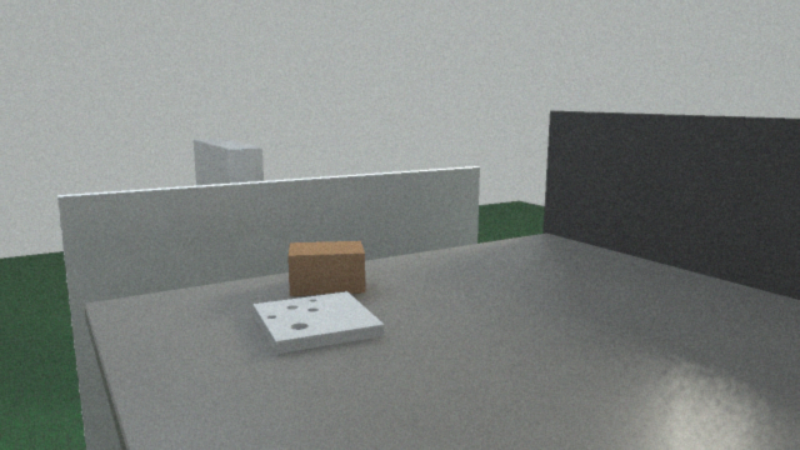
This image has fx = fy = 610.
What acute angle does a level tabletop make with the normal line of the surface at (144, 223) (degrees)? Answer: 0
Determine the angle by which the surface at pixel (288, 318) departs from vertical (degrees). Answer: 89
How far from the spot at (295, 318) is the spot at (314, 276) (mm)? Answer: 137
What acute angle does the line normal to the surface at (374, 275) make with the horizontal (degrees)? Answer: 90
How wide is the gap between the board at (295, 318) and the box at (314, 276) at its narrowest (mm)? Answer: 36
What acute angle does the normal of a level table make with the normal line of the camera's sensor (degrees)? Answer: 78
